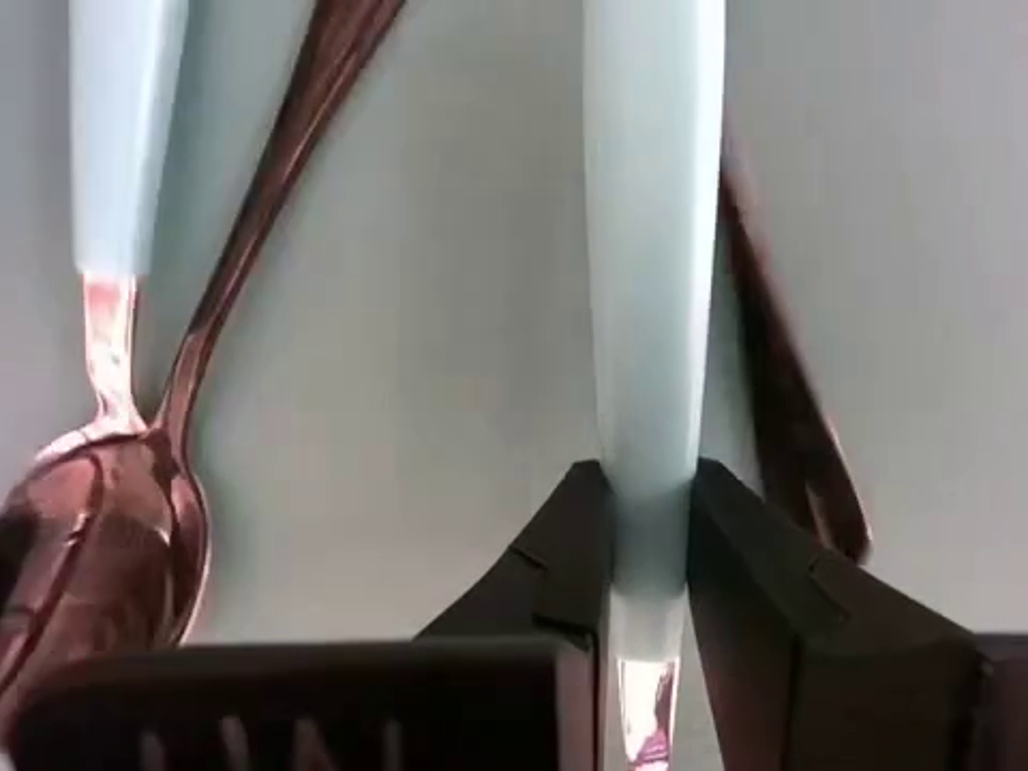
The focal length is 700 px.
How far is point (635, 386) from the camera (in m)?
0.095
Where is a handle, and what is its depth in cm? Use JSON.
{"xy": [108, 215], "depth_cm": 11.8}
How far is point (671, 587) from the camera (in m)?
0.103
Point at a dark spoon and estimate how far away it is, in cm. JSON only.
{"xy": [88, 566], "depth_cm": 11.6}
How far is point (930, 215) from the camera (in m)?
0.120
